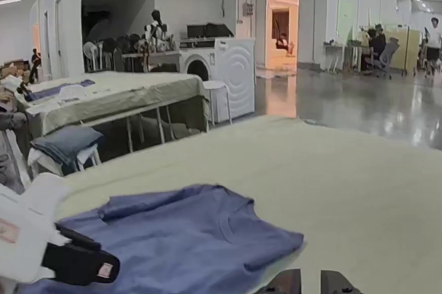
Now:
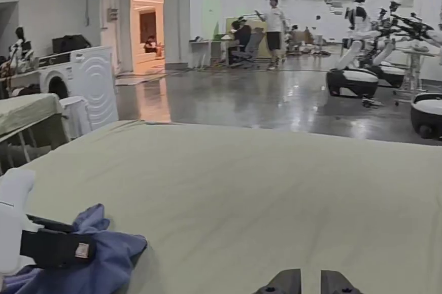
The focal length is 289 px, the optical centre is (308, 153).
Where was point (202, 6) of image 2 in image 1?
[338, 10]
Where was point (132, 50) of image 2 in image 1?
[266, 45]
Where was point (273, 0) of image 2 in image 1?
[404, 11]
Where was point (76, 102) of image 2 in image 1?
[218, 88]
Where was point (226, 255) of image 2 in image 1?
[438, 290]
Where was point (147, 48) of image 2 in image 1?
[278, 45]
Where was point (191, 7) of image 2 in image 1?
[327, 10]
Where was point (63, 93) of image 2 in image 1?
[204, 76]
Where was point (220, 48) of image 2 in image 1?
[353, 54]
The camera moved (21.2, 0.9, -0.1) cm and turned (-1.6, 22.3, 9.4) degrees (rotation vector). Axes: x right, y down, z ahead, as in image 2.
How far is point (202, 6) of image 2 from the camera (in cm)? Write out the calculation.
Same point in image 1: (338, 10)
Lens distortion: too large to triangulate
Depth by eye ~ 667.0 cm
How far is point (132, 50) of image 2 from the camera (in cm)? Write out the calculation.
Same point in image 1: (266, 45)
Lens distortion: too large to triangulate
Depth by eye ~ 656.1 cm
